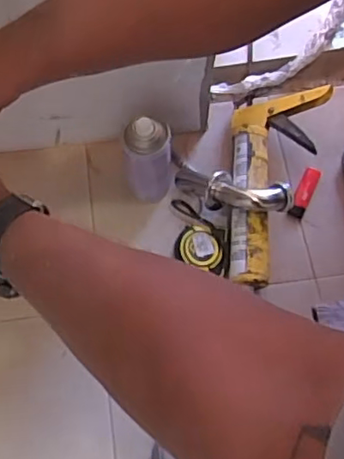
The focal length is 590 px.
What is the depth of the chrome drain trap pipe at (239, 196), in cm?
82.8
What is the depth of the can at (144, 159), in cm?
80.0
